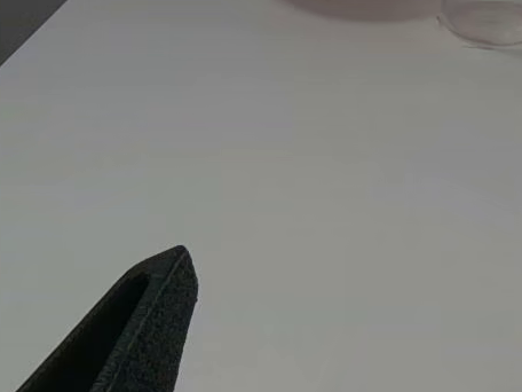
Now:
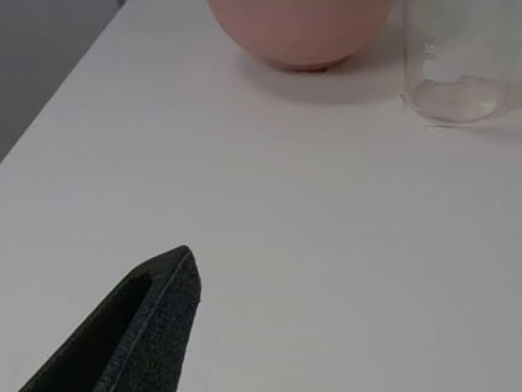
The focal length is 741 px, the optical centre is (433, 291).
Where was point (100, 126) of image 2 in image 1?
[118, 32]
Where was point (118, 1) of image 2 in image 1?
out of view
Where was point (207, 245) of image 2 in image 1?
[227, 150]
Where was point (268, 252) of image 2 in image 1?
[292, 160]
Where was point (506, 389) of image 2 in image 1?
out of view
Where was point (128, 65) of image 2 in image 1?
out of view
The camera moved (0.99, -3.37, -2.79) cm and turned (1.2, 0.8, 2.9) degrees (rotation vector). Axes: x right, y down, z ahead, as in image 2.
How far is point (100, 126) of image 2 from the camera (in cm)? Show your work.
Same point in image 1: (118, 32)
Lens distortion: small
With the camera's turn undone = (118, 32) rotated by (-1.2, -0.8, -2.9) degrees = (96, 64)
Disparity in y = 64 - 126 = -62 px
Pixels from centre = 64 - 291 = -227 px
Depth = (focal length * move down - pixels from centre * move ahead) / disparity = (741 * (-3.37) - (-227) * (-2.79)) / (-62) = (-2497.17 - 633.33) / (-62) = -3130.5 / (-62) = 50.5 cm
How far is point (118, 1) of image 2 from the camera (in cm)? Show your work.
Same point in image 1: out of view, so can't triangulate
Estimated depth ~ 68.9 cm
